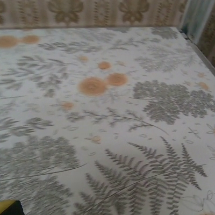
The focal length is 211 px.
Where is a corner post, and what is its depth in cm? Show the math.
Location: (195, 18)
Edge pixels: (185, 13), (206, 22)
Size in the image = √((206 - 185)² + (22 - 13)²) = 23 px
Physical size ≈ 5.1 cm
Depth = focal length × physical size / size in the image = 211 × 5.1 / 23 = 46.8 cm
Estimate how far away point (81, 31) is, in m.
0.399
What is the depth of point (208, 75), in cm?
36.0
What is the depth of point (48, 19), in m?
0.415
